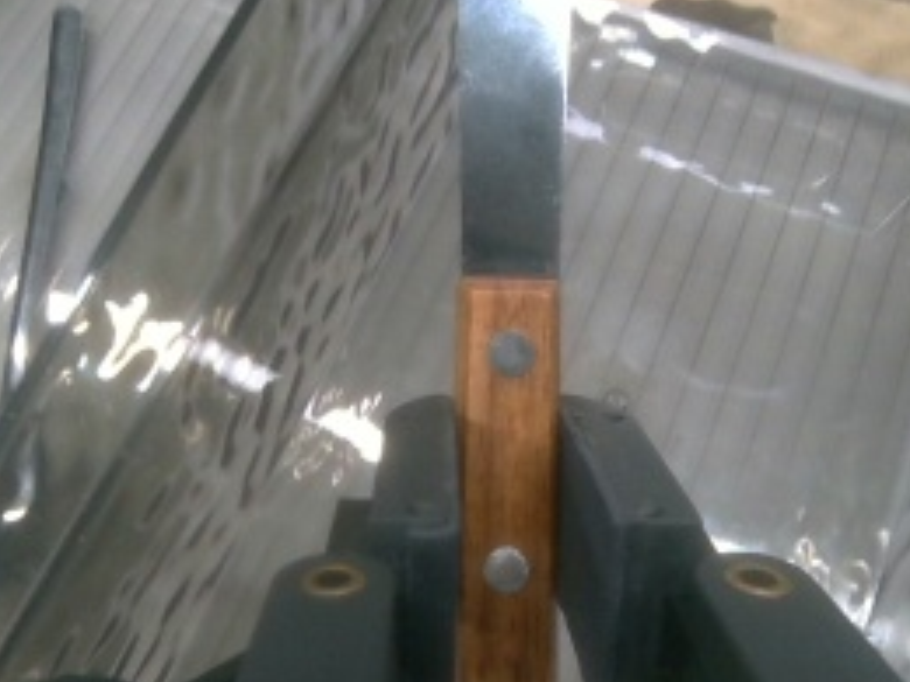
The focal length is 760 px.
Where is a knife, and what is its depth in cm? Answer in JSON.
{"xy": [509, 421], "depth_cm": 8.4}
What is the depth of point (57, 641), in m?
0.127
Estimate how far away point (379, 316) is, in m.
0.210
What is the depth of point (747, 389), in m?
0.203
